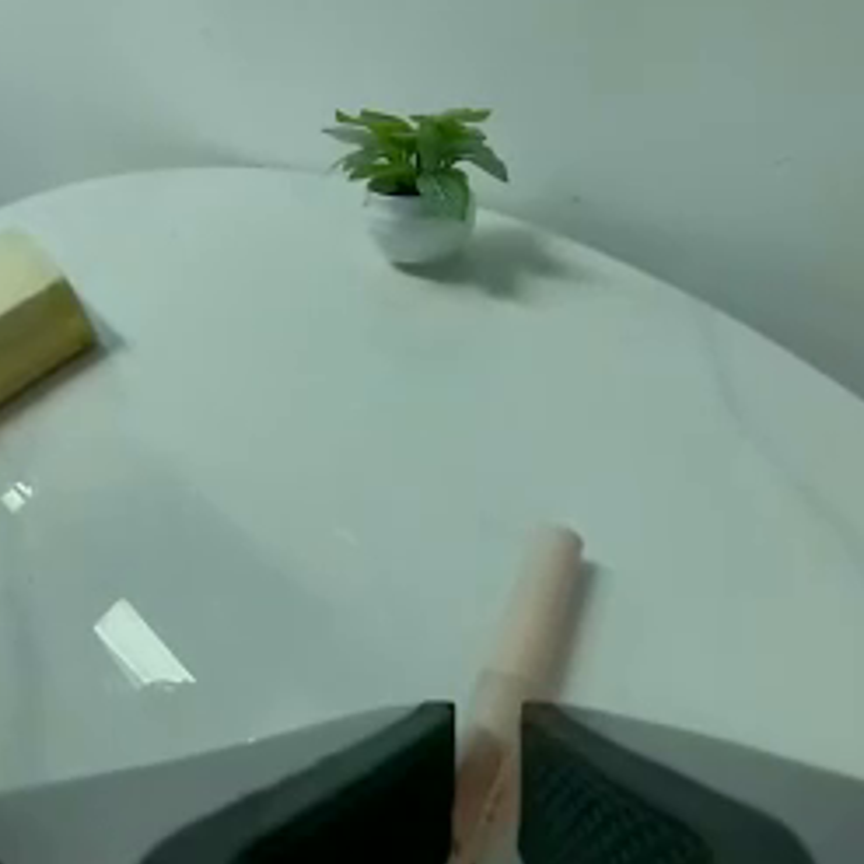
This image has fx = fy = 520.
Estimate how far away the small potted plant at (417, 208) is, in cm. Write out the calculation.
Actual size: about 7.3 cm
Opposite edges: (415, 118), (419, 265)
Size in the image = sqrt((419 - 415)^2 + (265 - 118)^2) = 147 px
Depth = focal length * actual size / size in the image = 520 * 7.3 / 147 = 25.8 cm
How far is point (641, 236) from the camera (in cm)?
27.9
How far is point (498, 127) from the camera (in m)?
0.288
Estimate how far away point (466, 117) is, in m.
0.223
